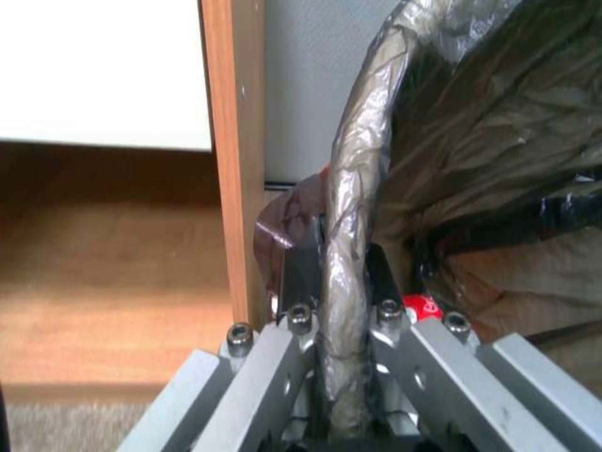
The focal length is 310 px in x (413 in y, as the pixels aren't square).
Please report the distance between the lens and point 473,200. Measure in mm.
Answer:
It's about 183 mm away.
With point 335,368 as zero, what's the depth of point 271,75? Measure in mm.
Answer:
That's about 339 mm.
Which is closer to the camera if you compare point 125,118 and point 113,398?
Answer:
point 125,118
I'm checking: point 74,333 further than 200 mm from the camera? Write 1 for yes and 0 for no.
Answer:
1
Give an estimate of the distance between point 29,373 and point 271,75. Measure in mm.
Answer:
That's roughly 371 mm.
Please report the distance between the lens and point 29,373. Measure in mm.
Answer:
Maybe 292 mm.
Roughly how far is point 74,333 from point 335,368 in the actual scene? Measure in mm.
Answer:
That's roughly 334 mm.
